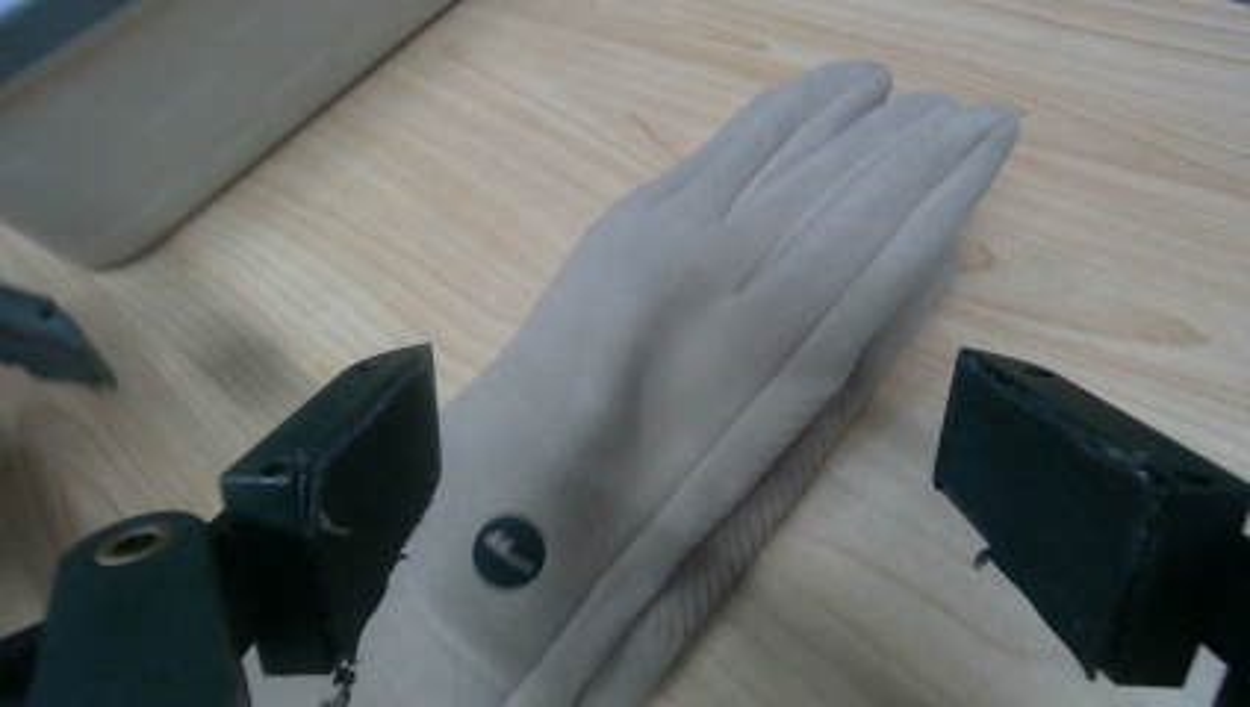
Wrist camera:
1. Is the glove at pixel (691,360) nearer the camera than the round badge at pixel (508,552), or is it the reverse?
the round badge
